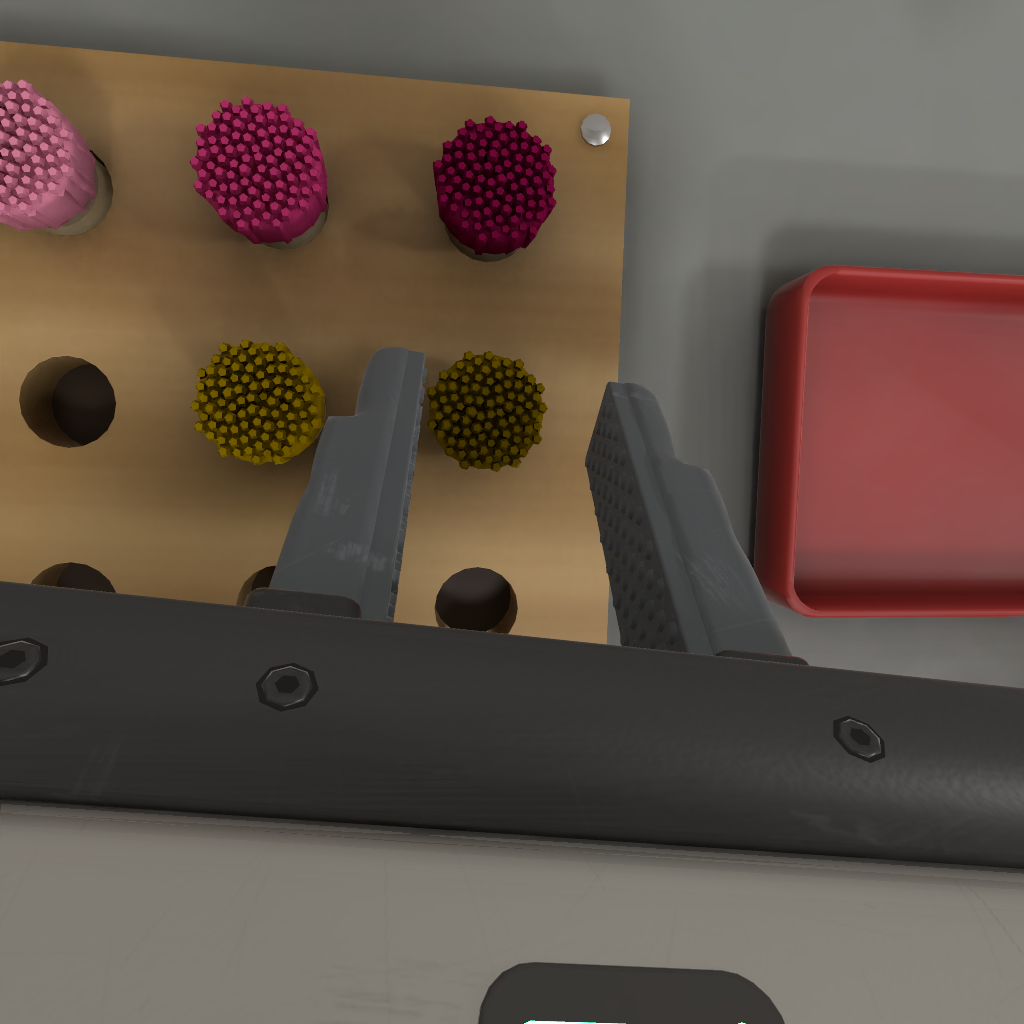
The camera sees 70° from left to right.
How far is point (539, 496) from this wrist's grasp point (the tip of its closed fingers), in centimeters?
5.1

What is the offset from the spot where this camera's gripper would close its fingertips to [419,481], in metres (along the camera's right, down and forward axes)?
(-0.024, 0.013, 0.043)

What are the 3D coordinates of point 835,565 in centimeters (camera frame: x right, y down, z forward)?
(10.3, 1.7, 23.2)

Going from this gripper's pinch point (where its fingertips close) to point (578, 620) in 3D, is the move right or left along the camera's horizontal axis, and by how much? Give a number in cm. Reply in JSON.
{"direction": "right", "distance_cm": 1.9}

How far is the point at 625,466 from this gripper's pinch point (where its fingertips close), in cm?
3.4

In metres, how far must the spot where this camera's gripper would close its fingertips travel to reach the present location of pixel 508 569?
0.06

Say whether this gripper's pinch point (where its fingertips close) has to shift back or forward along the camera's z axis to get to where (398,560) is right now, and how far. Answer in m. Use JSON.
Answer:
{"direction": "back", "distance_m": 0.049}

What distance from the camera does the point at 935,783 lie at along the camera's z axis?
63mm

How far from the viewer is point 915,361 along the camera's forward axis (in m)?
0.23

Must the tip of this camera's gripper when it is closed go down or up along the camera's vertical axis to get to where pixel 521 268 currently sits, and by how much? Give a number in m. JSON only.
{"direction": "up", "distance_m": 0.043}

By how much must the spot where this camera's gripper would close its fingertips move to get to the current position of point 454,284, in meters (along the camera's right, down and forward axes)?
(-0.015, -0.038, 0.040)

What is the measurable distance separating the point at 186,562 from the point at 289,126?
10.8cm

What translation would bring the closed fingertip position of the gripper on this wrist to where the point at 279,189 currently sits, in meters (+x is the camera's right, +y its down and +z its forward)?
(-0.050, -0.049, 0.007)

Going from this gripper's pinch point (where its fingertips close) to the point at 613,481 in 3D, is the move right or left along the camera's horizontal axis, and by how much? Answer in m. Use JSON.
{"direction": "right", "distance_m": 0.019}

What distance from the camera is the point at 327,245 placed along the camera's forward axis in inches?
7.33

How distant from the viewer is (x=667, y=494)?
116 mm

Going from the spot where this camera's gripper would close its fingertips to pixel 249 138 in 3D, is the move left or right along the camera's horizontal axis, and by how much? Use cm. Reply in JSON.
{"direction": "left", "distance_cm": 5.6}

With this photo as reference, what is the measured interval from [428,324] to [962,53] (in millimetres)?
191

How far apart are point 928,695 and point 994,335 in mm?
209

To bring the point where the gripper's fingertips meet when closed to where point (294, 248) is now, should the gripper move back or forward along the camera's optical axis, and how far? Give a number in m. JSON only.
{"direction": "forward", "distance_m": 0.034}
